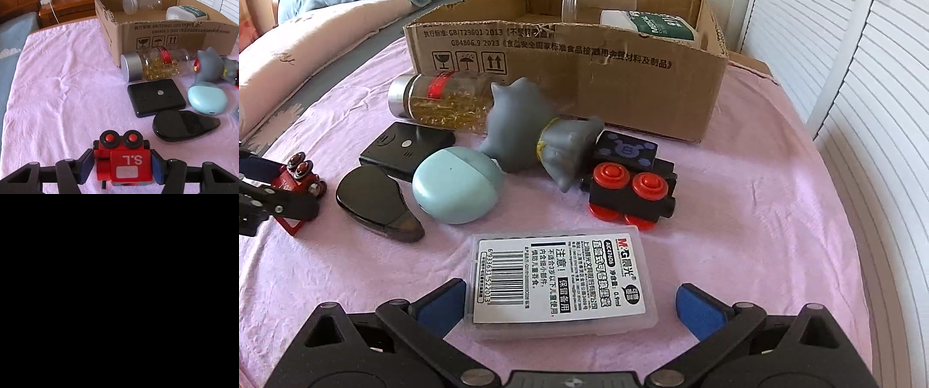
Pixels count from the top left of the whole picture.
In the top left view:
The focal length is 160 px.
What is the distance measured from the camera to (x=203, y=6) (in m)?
0.317

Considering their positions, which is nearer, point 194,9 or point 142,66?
point 142,66

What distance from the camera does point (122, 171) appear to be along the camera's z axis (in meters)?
0.122

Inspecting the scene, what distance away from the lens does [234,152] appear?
0.504ft

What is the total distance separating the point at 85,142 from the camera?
17.4 cm

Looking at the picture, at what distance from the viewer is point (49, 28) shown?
15.35 inches

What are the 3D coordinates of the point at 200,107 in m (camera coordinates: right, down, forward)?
(0.100, 0.011, 0.185)

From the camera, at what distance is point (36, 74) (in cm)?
25.9

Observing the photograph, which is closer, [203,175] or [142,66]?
[203,175]

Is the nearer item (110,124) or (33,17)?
(110,124)

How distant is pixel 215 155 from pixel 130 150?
0.106 meters

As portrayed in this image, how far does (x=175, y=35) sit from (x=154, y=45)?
0.036 meters

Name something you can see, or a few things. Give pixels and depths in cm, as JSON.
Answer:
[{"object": "red toy train block", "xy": [123, 161], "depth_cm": 12.6}, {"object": "brown cardboard box", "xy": [167, 32], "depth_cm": 21.7}]

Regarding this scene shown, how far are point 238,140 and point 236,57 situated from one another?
0.223 m

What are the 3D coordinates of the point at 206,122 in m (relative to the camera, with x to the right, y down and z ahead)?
(0.103, 0.028, 0.173)

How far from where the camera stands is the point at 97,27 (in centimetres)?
36.3

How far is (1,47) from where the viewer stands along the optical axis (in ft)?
1.769

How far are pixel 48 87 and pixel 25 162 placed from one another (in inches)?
4.65
